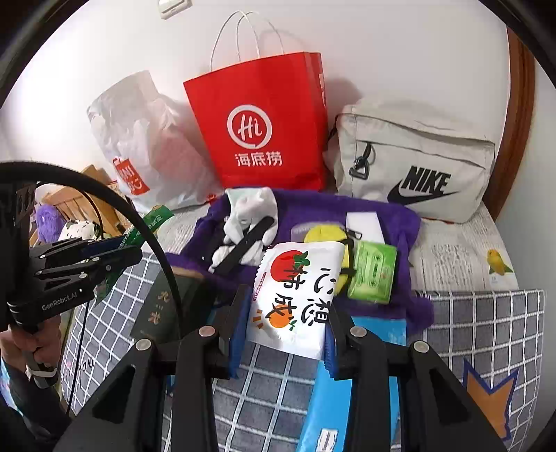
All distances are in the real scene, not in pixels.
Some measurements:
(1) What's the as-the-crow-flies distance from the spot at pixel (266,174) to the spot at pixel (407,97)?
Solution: roughly 14.0 in
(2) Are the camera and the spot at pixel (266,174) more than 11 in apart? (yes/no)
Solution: yes
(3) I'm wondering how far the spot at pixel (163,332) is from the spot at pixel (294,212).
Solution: roughly 11.4 in
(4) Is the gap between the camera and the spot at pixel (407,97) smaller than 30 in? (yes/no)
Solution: yes
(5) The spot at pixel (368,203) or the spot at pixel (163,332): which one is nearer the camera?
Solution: the spot at pixel (163,332)
